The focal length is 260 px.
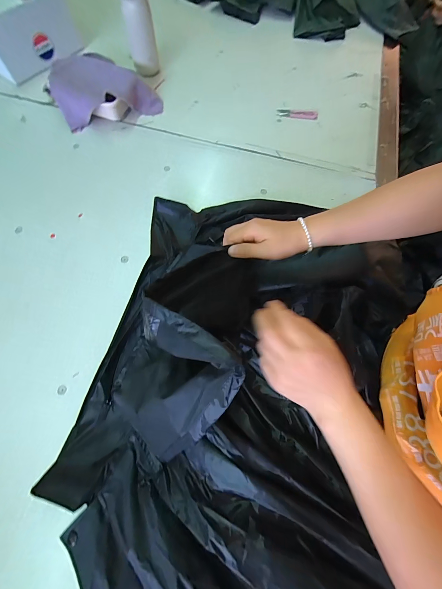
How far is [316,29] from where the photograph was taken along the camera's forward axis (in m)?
0.773

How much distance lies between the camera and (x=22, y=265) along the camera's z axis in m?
0.480

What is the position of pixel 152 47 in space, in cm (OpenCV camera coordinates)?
(-17.0, -61.2, 63.1)

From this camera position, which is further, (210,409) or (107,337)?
(107,337)

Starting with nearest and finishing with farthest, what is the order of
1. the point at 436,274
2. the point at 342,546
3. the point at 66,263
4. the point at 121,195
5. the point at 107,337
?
the point at 342,546, the point at 107,337, the point at 66,263, the point at 121,195, the point at 436,274

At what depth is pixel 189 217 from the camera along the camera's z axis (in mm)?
503

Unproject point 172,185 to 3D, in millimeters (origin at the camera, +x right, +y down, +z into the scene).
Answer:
(-105, -238, 556)

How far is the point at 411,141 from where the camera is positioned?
1.207 m

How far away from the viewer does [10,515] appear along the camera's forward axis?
344 mm

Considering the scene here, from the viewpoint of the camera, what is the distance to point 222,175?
1.851ft

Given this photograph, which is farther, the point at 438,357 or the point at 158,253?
the point at 158,253

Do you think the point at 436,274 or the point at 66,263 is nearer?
the point at 66,263

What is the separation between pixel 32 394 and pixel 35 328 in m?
0.109

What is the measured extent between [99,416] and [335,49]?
44.87 inches

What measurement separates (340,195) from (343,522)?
564mm

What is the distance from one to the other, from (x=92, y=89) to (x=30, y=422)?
668 mm

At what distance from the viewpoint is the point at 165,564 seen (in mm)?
300

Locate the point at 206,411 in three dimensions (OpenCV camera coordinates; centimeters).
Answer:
(-1.5, 12.3, 26.9)

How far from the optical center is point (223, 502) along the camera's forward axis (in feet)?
1.081

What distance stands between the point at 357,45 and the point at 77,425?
4.088 ft

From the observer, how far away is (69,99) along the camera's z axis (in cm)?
56.4

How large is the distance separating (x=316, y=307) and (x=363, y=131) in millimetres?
560

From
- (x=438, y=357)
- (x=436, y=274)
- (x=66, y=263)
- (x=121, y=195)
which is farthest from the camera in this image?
(x=436, y=274)
